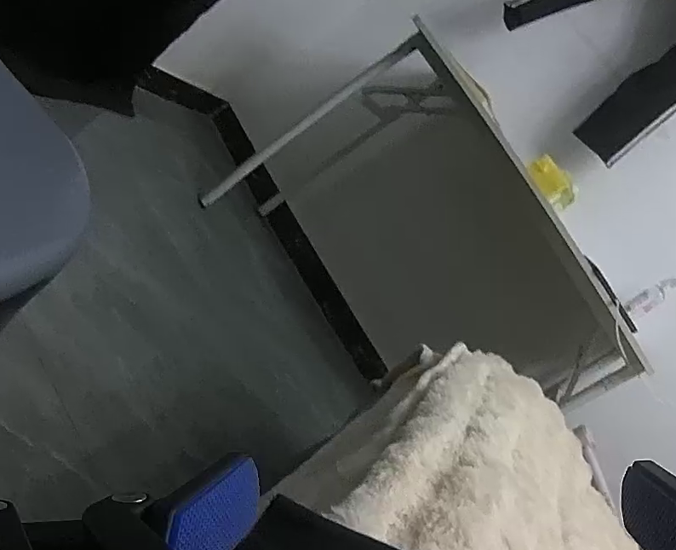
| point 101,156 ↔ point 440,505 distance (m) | 1.25 |
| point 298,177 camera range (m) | 2.07 |
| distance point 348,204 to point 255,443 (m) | 0.94 |
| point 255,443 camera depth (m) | 1.30 |
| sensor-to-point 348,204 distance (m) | 2.02 |
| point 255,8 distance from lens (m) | 1.82 |
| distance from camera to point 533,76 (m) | 1.82 |
